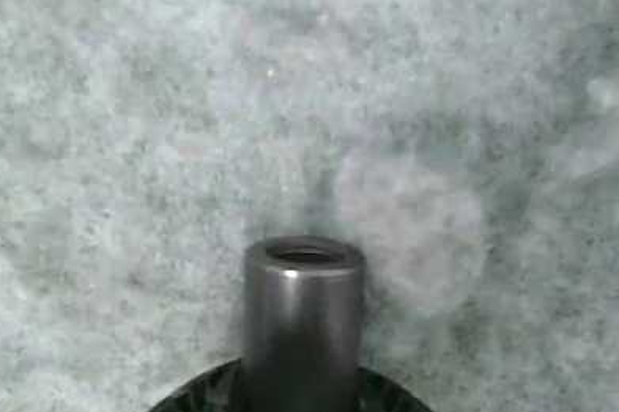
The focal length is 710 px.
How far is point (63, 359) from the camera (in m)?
0.129
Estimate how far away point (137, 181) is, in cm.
12.5
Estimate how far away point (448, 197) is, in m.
0.126
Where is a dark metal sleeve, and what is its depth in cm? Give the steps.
Position in the image: (303, 280)
Edges: (243, 356), (356, 358)
Size in the image = √((356 − 243)² + (358 − 356)²) = 113 px
Real size ≈ 1.8 cm
Distance from the camera = focal length × real size ÷ size in the image = 710 × 1.8 ÷ 113 = 11.3 cm
